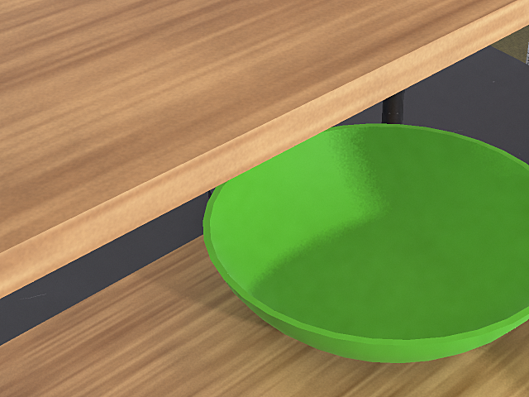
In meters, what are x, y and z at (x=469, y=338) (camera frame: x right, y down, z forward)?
(0.074, 0.051, 0.342)

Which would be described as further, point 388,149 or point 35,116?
point 388,149

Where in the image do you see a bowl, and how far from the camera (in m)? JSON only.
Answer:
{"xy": [378, 241], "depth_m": 0.451}

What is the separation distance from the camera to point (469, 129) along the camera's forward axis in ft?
3.038

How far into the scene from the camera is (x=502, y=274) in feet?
1.369

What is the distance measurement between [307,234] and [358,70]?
26.2 centimetres

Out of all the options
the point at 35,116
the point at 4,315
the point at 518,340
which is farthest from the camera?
the point at 4,315

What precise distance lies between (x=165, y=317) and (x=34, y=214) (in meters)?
0.268

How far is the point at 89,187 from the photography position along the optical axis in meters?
0.161

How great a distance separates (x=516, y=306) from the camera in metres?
0.388

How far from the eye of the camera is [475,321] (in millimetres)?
399

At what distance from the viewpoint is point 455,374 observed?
1.259 ft

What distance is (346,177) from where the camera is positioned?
466 mm

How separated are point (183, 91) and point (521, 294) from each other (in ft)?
0.817

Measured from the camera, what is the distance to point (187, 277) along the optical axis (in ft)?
1.443

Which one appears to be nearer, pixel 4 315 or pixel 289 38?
pixel 289 38

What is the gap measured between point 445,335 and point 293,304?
0.067 meters

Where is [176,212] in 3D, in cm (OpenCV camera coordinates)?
(-7.7, 1.3, 82.6)
